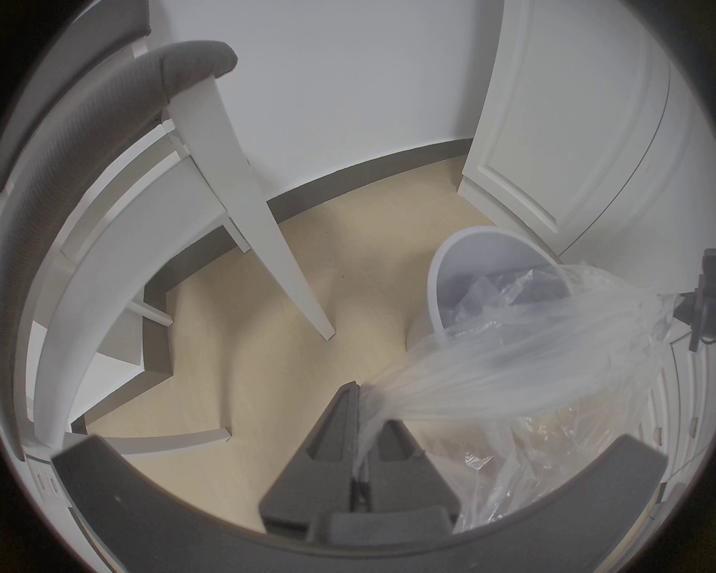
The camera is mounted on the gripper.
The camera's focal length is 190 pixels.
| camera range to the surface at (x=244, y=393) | 35.1 cm |
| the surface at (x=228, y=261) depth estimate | 51.9 cm |
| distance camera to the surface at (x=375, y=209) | 58.7 cm |
